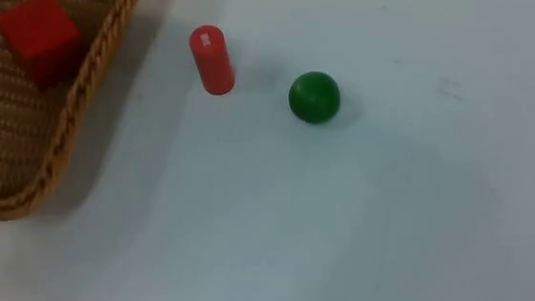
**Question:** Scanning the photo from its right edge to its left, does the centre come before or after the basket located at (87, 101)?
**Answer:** before

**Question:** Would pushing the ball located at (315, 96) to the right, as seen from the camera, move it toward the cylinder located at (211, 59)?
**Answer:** no

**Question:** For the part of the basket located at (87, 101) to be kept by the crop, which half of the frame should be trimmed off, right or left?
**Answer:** right

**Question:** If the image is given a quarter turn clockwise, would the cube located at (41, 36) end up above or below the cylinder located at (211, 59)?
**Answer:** above

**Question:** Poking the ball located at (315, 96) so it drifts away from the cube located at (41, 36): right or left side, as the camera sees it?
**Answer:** left

